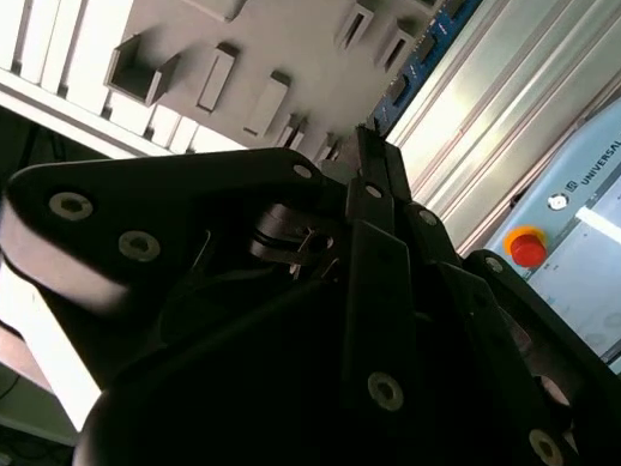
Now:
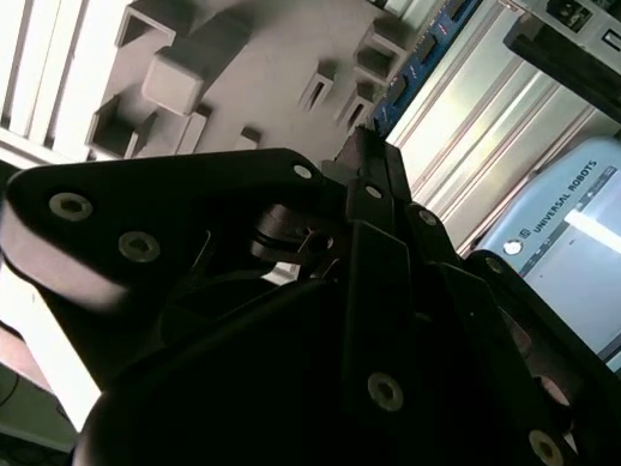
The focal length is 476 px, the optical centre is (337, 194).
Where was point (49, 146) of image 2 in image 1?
[63, 95]
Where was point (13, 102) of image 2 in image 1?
[25, 46]
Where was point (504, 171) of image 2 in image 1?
[548, 121]
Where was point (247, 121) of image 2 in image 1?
[277, 64]
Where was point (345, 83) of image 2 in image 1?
[384, 19]
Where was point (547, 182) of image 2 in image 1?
[597, 129]
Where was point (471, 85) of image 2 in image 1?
[518, 23]
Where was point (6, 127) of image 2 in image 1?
[17, 74]
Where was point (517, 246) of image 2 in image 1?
[562, 200]
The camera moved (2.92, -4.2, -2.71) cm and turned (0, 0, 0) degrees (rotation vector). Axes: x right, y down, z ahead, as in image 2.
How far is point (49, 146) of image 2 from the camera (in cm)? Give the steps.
In image 1: (63, 95)
Lens distortion: small
With the camera's turn undone = (63, 95) rotated by (0, 0, 0) degrees = (63, 95)
Disparity in y = 95 - 146 = -51 px
Pixels from centre = 95 - 194 = -99 px
Depth = (focal length * move down - pixels from centre * move ahead) / disparity = (476 * (-4.2) - (-99) * (-2.71)) / (-51) = (-1999.2 - 268.29) / (-51) = -2267.49 / (-51) = 44.5 cm
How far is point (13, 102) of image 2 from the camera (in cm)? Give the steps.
In image 1: (25, 46)
Lens distortion: small
With the camera's turn undone = (25, 46) rotated by (0, 0, 0) degrees = (25, 46)
Disparity in y = 46 - 102 = -56 px
Pixels from centre = 46 - 194 = -148 px
Depth = (focal length * move down - pixels from centre * move ahead) / disparity = (476 * (-4.2) - (-148) * (-2.71)) / (-56) = (-1999.2 - 401.08) / (-56) = -2400.28 / (-56) = 42.9 cm
